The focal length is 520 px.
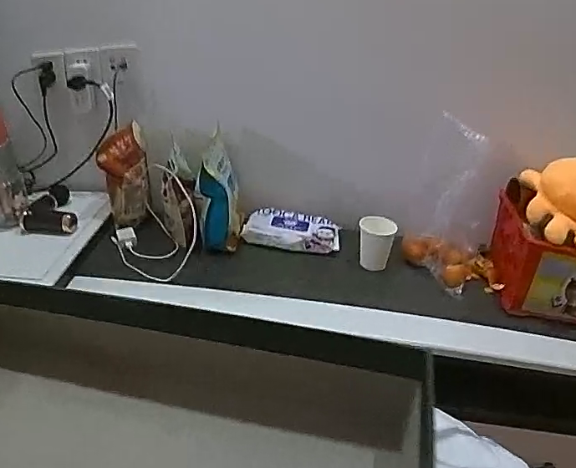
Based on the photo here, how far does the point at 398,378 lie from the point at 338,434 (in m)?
0.044

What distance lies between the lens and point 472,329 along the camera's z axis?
0.860 metres

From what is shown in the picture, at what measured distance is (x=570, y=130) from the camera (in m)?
0.949

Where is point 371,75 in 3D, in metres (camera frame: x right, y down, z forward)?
(0.171, -0.309, 0.965)

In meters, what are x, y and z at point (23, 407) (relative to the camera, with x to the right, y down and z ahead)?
(-0.148, 0.095, 0.251)

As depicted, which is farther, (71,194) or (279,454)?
(71,194)

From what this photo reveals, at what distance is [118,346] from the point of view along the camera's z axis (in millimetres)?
268

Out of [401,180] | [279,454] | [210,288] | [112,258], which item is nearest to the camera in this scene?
[279,454]

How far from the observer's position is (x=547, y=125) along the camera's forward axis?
95.4 centimetres

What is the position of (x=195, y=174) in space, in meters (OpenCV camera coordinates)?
(-0.172, -0.116, 0.973)

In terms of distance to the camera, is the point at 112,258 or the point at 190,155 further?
the point at 190,155

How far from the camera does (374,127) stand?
100.9 cm

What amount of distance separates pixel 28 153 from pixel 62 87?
194 millimetres

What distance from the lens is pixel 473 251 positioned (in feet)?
3.395

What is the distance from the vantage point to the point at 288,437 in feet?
0.828

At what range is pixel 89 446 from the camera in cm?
23.4

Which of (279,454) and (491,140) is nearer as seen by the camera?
(279,454)

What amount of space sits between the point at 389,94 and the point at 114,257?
0.628m

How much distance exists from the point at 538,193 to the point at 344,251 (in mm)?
413

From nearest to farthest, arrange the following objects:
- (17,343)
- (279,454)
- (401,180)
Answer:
(279,454) → (17,343) → (401,180)

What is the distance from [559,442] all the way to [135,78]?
43.44 inches

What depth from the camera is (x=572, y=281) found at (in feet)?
2.825

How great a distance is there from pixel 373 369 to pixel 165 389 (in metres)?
0.114
